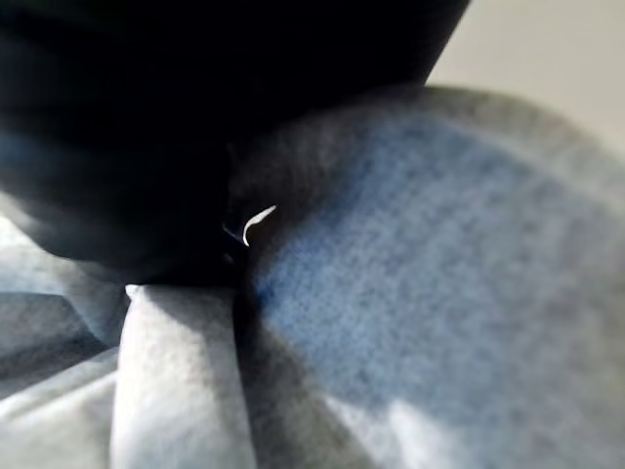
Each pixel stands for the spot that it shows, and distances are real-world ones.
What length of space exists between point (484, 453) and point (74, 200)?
0.289 feet

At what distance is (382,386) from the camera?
0.06 meters

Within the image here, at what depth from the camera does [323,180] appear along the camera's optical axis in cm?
7.5

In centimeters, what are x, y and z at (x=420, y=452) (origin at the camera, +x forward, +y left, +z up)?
(6.1, -2.4, -4.0)

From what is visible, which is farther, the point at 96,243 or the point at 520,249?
the point at 96,243

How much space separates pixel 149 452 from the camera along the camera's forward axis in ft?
0.24

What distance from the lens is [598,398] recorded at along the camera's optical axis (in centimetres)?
4.7

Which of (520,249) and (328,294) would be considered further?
(328,294)

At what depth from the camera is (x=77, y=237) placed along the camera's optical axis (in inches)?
2.68

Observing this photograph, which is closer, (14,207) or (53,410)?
(14,207)

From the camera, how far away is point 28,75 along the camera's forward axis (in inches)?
1.54

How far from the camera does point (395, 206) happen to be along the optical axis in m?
0.06

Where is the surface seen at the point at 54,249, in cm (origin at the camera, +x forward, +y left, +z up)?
(7.6, 6.0, 0.0)

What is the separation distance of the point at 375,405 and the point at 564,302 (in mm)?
37

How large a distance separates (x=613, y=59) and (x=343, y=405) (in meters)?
0.50

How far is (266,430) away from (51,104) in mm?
78

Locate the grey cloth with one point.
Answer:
(410, 294)

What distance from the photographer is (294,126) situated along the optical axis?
0.07 metres
